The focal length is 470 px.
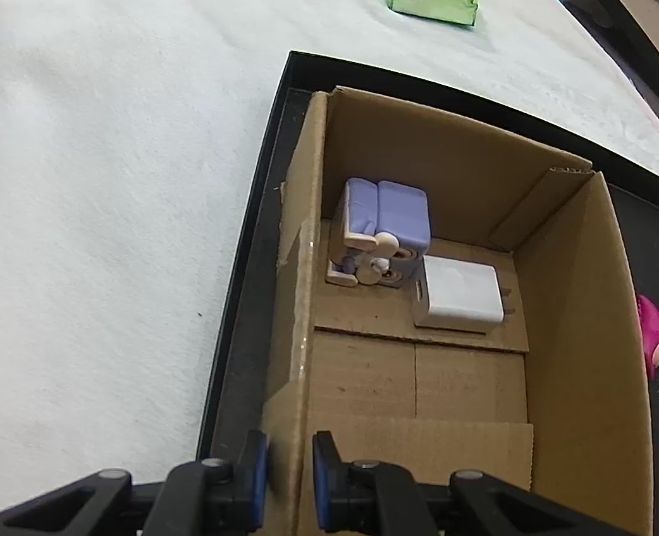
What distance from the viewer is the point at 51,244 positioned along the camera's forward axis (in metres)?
0.25

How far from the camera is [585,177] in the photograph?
0.746 feet

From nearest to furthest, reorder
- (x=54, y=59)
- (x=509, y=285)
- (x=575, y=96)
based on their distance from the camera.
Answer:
(x=509, y=285) → (x=54, y=59) → (x=575, y=96)

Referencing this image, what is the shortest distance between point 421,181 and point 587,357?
126 millimetres

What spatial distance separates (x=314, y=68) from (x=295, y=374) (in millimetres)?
262

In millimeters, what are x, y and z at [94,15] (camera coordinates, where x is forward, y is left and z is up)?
(376, 222, 260)

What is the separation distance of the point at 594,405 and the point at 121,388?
24.1cm

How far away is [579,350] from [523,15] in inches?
19.81

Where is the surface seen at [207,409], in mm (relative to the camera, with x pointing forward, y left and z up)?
(211, 58, -66)

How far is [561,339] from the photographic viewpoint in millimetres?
234

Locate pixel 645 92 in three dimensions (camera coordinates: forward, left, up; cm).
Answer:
(56.9, -48.7, 28.6)

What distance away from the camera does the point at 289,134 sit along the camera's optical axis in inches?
12.63

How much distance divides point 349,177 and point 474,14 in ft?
1.15

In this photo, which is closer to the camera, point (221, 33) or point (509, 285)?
point (509, 285)

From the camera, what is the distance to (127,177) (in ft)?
0.94

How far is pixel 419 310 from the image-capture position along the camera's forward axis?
250mm

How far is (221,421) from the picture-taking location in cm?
22.0

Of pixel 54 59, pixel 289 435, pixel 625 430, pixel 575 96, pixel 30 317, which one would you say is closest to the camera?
pixel 289 435

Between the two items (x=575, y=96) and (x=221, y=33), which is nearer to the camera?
(x=221, y=33)

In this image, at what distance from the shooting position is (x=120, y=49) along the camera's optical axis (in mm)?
354

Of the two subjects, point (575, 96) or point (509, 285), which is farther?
point (575, 96)

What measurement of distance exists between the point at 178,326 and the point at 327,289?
8.4cm

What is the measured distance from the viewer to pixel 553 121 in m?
0.42
